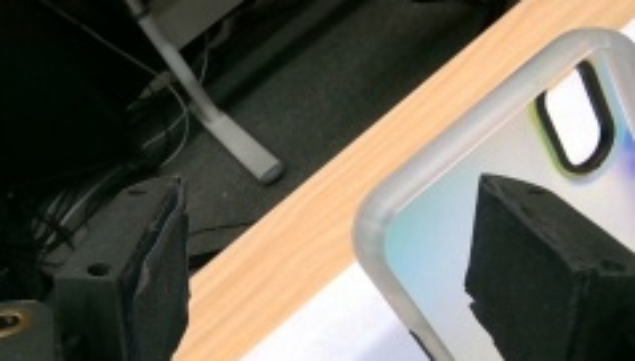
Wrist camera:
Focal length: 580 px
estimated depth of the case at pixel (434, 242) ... 0.115 metres.
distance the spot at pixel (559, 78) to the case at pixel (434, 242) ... 0.045 metres.
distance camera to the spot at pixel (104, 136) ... 1.521 metres.
